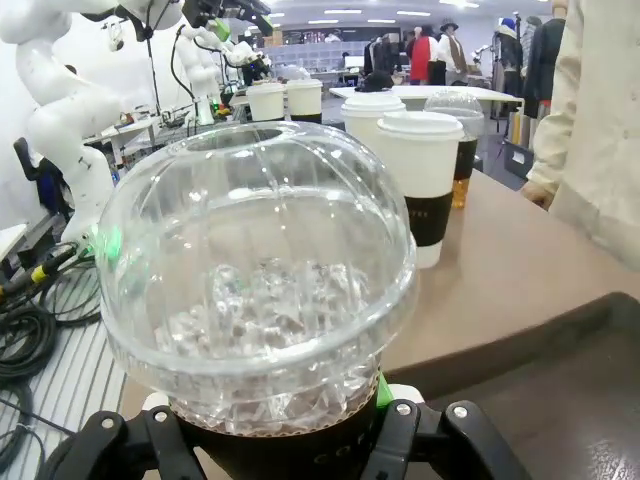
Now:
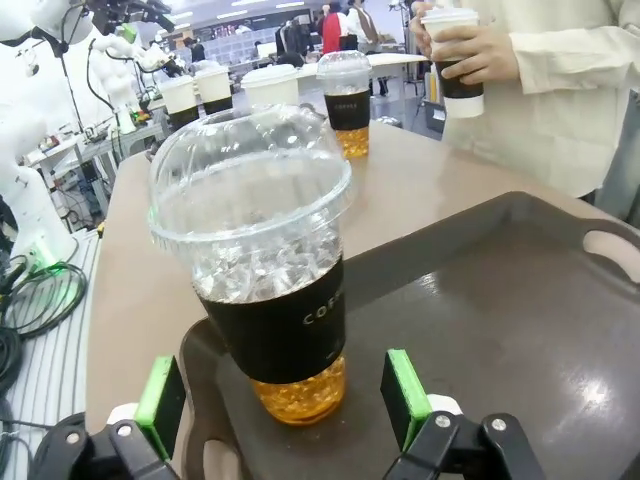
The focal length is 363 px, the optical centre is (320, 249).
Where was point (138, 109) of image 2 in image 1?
[219, 102]
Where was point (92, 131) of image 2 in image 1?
[169, 115]
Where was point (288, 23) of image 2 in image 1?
[378, 39]
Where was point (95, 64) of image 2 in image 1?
[181, 50]
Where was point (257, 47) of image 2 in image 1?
[345, 58]
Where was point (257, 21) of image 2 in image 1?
[347, 32]
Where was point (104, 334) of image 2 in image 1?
hidden
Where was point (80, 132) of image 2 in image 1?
[157, 114]
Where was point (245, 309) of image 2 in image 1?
moved
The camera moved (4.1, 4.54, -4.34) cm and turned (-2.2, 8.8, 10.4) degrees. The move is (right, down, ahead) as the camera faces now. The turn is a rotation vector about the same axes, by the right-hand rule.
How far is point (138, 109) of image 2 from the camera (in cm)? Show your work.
In image 1: (219, 102)
Lens distortion: too large to triangulate
Depth by eye ≈ 234.8 cm
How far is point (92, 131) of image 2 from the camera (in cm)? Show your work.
In image 1: (169, 115)
Lens distortion: too large to triangulate
Depth by eye ≈ 222.6 cm
